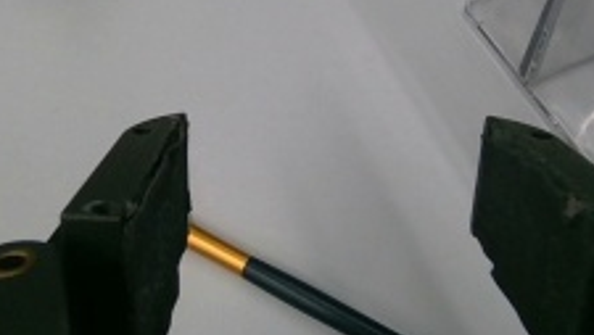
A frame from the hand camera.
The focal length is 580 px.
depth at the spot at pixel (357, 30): 22 centimeters
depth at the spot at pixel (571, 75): 17 centimeters
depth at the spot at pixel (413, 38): 21 centimeters
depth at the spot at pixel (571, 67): 17 centimeters
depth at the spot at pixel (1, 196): 21 centimeters
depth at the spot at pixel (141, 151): 9 centimeters
